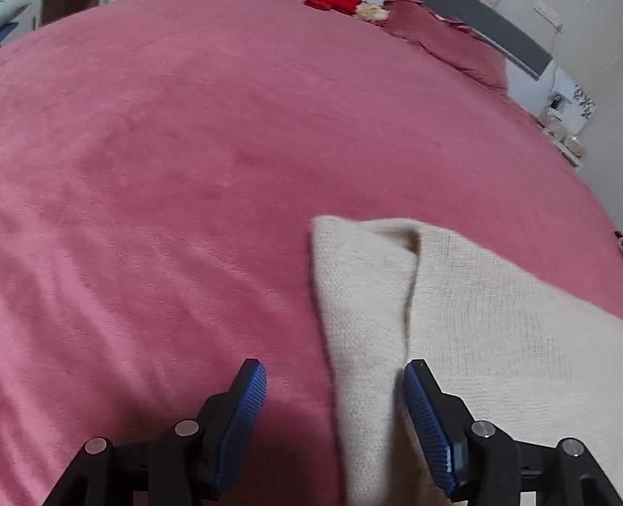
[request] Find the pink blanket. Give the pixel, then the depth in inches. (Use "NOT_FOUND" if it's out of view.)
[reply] [142, 166], 7.7 inches
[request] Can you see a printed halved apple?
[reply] no
